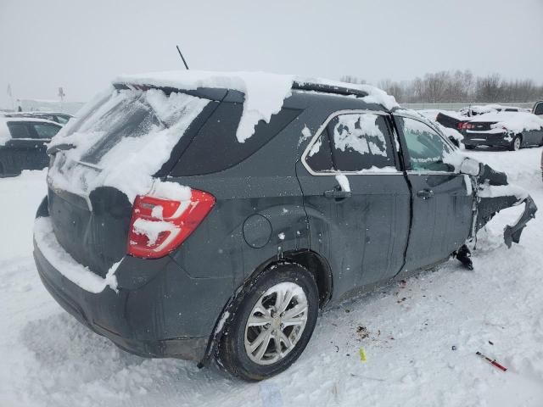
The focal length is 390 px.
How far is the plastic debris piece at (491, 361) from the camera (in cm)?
257.6
